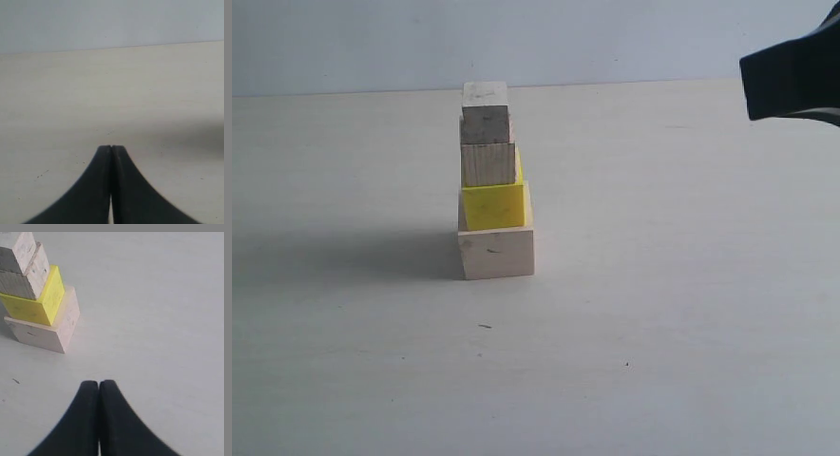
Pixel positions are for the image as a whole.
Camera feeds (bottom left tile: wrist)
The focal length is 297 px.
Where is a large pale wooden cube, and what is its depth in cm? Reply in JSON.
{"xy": [45, 332], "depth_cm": 42.0}
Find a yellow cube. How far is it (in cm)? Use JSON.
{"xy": [32, 304], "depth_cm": 36.6}
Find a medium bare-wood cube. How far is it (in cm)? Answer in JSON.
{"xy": [17, 278], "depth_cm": 32.7}
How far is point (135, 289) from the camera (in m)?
0.525
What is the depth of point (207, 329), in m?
0.474
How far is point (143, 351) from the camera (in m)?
0.465
